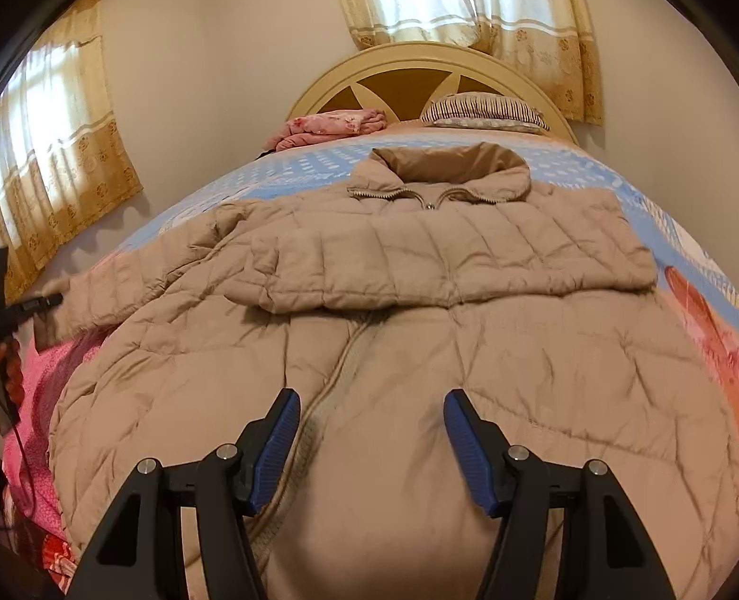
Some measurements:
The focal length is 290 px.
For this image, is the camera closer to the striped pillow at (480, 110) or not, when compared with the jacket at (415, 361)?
no
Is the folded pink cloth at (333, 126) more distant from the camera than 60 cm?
yes
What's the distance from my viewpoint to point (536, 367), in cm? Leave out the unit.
13.8
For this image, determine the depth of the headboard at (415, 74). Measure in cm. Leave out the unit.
129.5
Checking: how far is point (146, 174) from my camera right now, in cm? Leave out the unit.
136.2
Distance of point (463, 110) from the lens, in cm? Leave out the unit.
113.9
